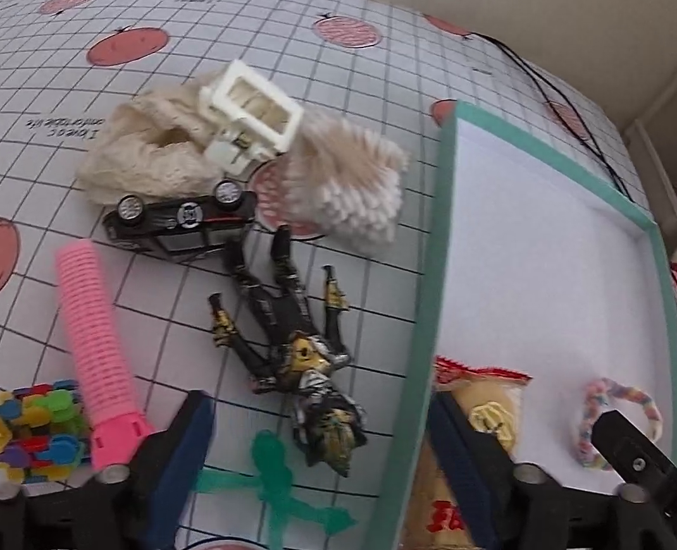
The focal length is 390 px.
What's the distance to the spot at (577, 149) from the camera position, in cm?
34.1 centimetres
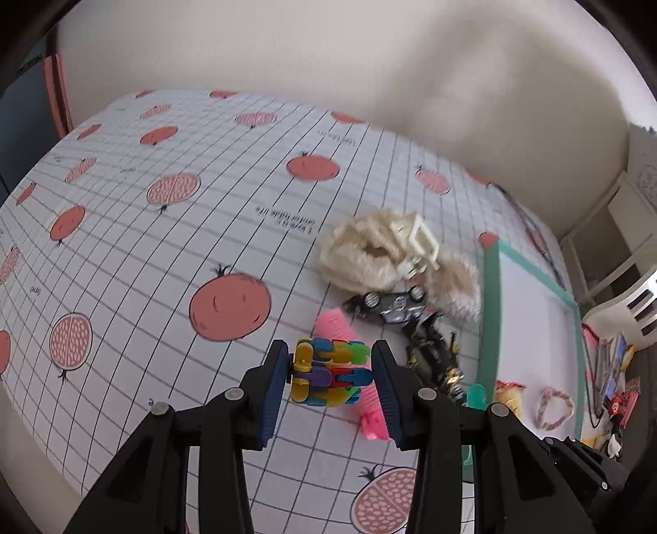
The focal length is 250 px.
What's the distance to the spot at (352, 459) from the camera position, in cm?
16.0 centimetres
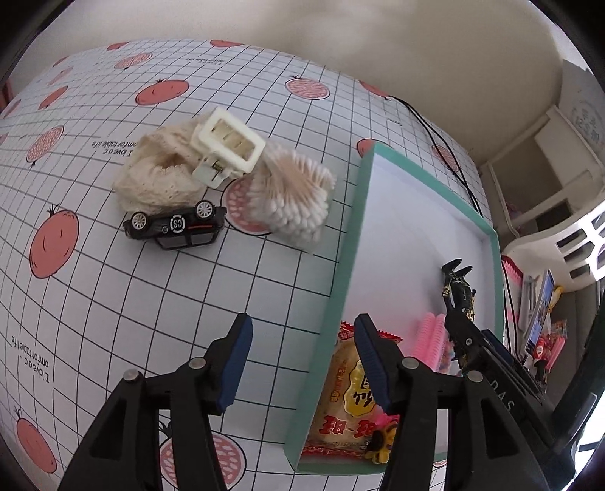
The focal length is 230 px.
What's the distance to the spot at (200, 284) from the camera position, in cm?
14.9 centimetres
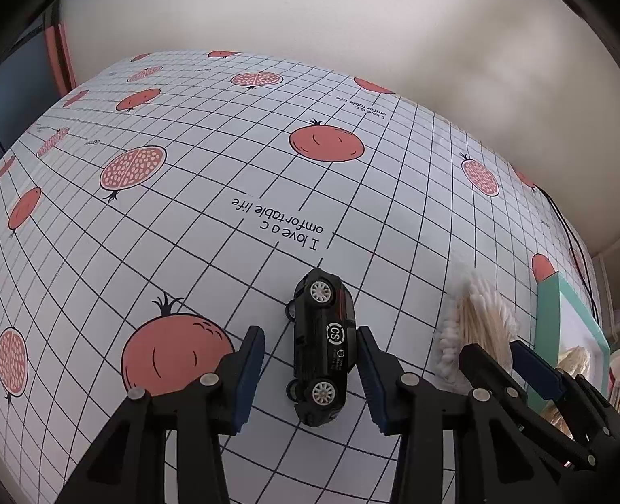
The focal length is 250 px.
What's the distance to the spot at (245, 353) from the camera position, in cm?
8.7 centimetres
